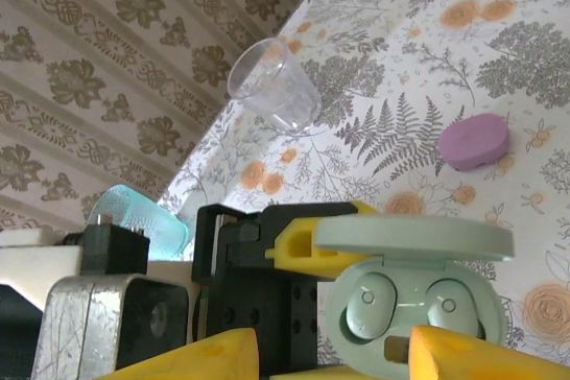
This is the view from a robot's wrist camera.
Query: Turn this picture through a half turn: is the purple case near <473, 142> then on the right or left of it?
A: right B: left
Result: B
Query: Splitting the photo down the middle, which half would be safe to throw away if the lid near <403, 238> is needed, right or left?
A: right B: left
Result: B
